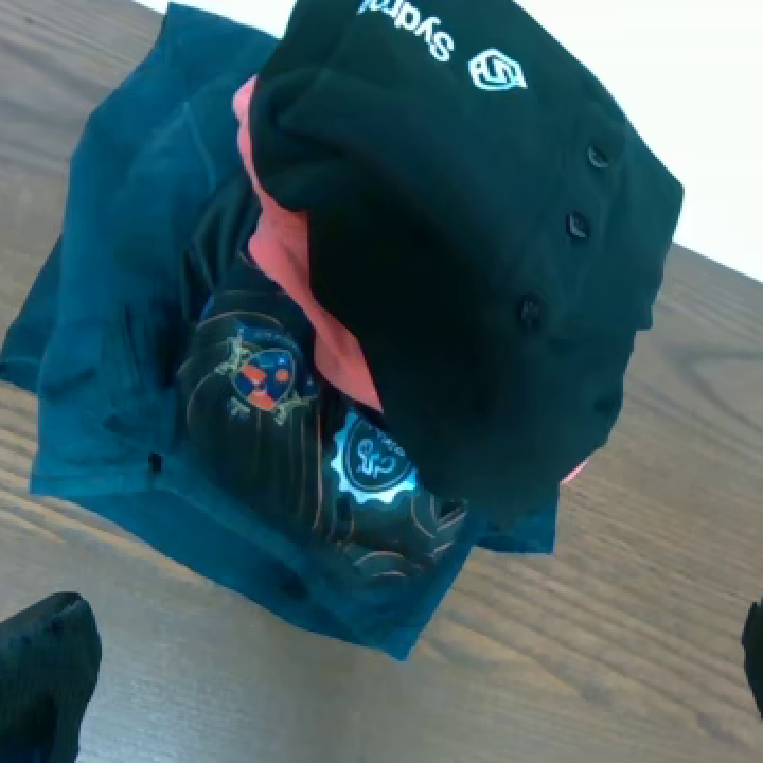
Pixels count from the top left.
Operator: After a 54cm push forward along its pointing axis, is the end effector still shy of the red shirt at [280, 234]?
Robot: No
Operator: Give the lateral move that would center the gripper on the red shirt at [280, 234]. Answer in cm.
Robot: Left: 6.3cm
